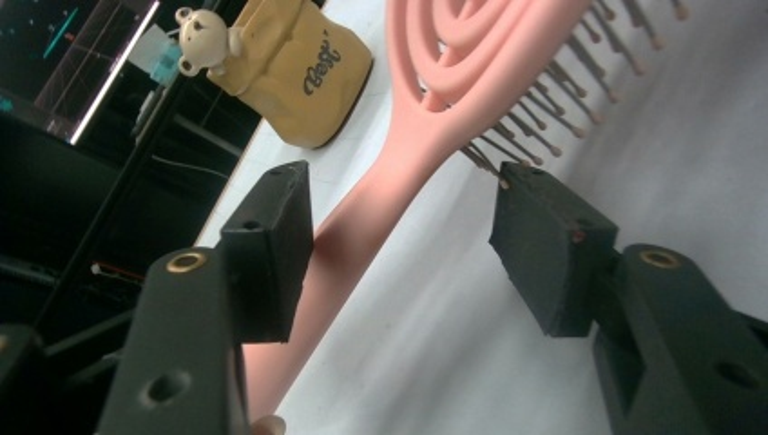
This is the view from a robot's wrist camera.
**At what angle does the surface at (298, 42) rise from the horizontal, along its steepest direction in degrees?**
About 86 deg

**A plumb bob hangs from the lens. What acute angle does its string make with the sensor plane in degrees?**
About 35 deg

